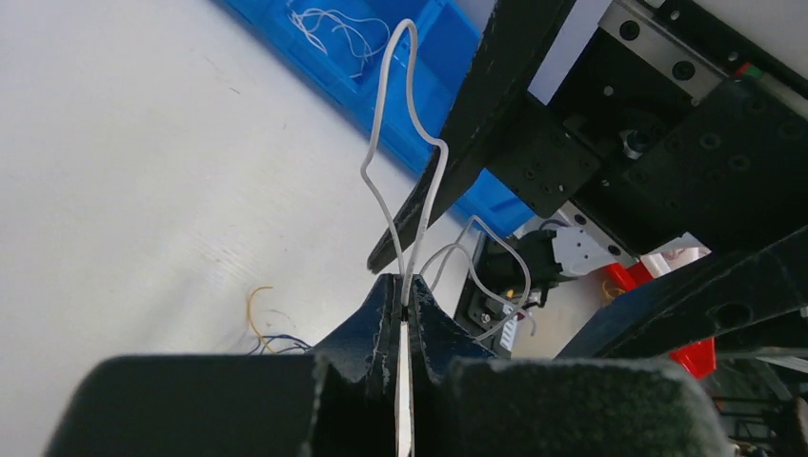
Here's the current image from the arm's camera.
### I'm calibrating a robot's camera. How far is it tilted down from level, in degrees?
49°.

